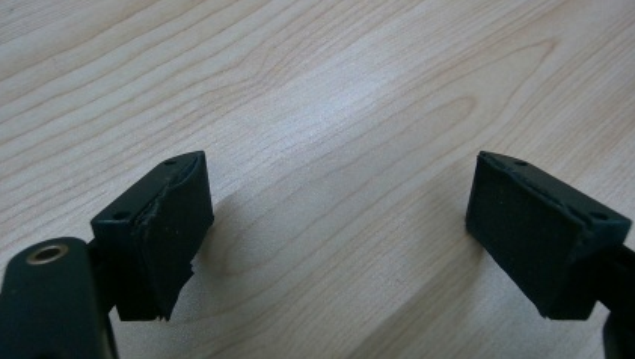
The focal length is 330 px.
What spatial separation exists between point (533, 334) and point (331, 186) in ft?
0.237

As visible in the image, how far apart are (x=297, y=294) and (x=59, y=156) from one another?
9.4 centimetres

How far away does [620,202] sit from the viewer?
10.6cm

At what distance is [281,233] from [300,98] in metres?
0.050

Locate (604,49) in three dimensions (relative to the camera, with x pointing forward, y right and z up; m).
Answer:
(0.132, 0.116, 0.053)

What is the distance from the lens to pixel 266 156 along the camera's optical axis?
0.368ft

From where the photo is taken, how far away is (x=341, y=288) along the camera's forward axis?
0.317 feet

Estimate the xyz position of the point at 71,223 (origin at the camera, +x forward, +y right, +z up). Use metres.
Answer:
(0.102, -0.077, -0.014)

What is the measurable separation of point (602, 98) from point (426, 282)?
99mm

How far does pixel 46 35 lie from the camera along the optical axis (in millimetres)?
133

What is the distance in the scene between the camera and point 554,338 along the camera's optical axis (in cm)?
8.4

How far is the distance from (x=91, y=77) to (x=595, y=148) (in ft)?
0.609

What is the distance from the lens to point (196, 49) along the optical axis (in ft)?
0.428

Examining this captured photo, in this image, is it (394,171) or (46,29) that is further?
(46,29)

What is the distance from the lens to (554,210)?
0.066 metres

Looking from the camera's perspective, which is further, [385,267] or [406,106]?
[406,106]

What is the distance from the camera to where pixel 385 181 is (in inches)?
4.28

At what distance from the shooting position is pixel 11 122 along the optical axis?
0.381 ft

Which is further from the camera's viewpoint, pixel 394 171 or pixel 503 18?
pixel 503 18

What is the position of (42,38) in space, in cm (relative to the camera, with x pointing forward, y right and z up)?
(13.2, -11.2, 5.7)

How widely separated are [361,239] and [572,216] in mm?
54
